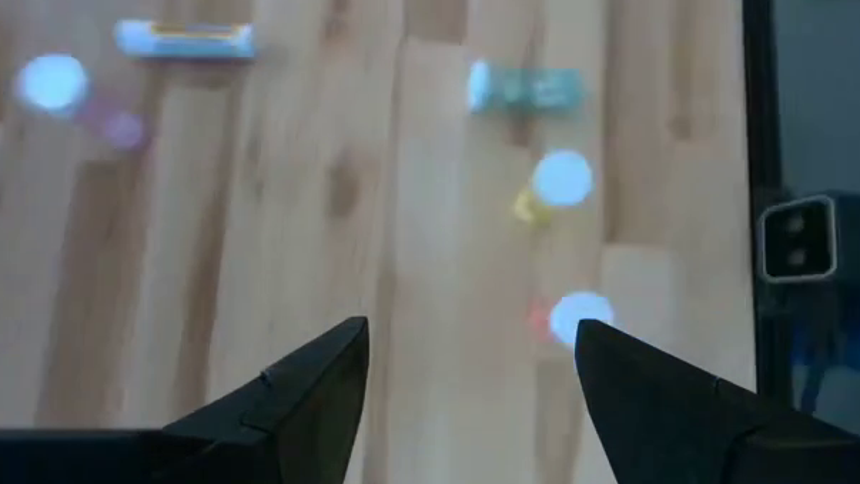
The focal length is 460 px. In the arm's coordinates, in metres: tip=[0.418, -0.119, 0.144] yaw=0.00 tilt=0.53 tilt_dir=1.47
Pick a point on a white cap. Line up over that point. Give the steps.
White cap: at (561, 179)
Where the gripper would land: (442, 343)
Error right in the picture ≈ 0.052 m
Error up in the picture ≈ 0.076 m
Picture right, in the arm's axes = (cos(yaw), sin(yaw)) = (cos(0.00), sin(0.00)) = (1.000, 0.000)
Picture up, in the arm's axes = (-sin(yaw), cos(yaw)) = (0.000, 1.000)
Move = error right · picture right + error up · picture up = 0.052 · (1.000, 0.000) + 0.076 · (0.000, 1.000) = (0.052, 0.076) m
Goal = tip + move = (0.418, -0.119) + (0.052, 0.076) = (0.470, -0.043) m
Length of the move = √(0.052² + 0.076²) = 0.092 m
Already lined up (within 0.02 m)? 0.092 ≥ 0.02, so no
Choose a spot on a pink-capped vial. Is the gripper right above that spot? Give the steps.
Pink-capped vial: at (54, 92)
Where the gripper would land: (442, 343)
Error right in the picture ≈ -0.180 m
Error up in the picture ≈ 0.112 m
Picture right, in the arm's axes = (cos(yaw), sin(yaw)) = (cos(0.00), sin(0.00)) = (1.000, 0.000)
Picture up, in the arm's axes = (-sin(yaw), cos(yaw)) = (0.000, 1.000)
Move = error right · picture right + error up · picture up = -0.180 · (1.000, 0.000) + 0.112 · (0.000, 1.000) = (-0.180, 0.112) m
Goal = tip + move = (0.418, -0.119) + (-0.180, 0.112) = (0.238, -0.007) m
Length of the move = √((-0.180)² + 0.112²) = 0.212 m
Lined up (within 0.02 m)? 0.212 ≥ 0.02, so no
